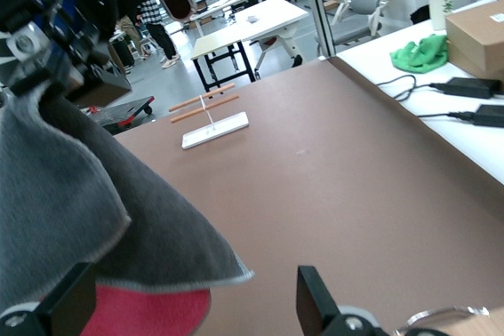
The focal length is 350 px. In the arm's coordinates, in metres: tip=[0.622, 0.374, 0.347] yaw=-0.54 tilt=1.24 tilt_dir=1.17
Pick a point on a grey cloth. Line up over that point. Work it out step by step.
Grey cloth: at (78, 199)
Where the gripper would land: below the picture
Offset right in the picture ≈ -0.068 m
Offset up in the picture ≈ 0.054 m
Picture right, in the arm's axes = (cos(yaw), sin(yaw)) = (cos(-0.54), sin(-0.54)) = (0.858, -0.514)
Picture up, in the arm's axes = (-sin(yaw), cos(yaw)) = (0.514, 0.858)
Move = offset right · picture right + offset up · picture up = -0.068 · (0.858, -0.514) + 0.054 · (0.514, 0.858) = (-0.031, 0.081) m
Goal = tip + move = (0.622, 0.374) + (-0.031, 0.081) = (0.591, 0.455) m
Distance to move = √((-0.031)² + 0.081²) = 0.087 m
Lined up to begin with (within 0.02 m)? 0.087 ≥ 0.02, so no
